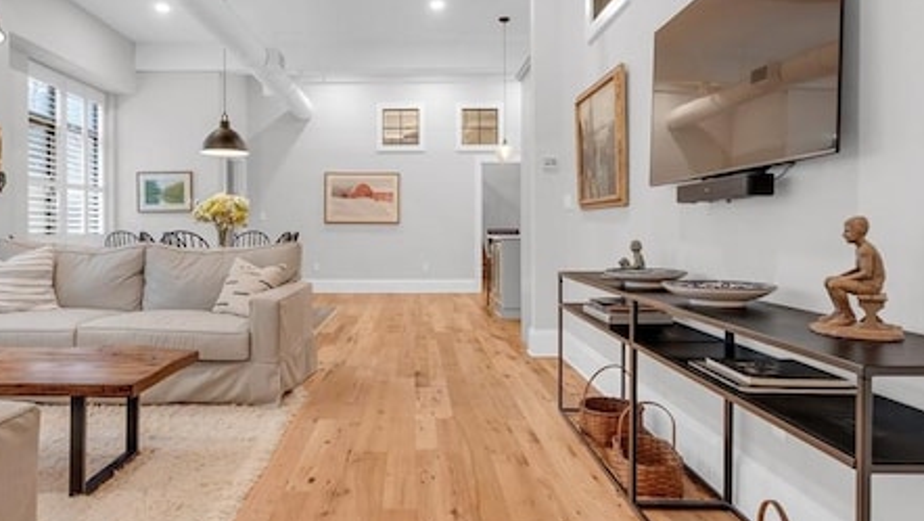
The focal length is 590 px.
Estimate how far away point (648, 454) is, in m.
2.35
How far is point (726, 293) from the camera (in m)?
1.74
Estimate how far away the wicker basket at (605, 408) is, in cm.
275.8
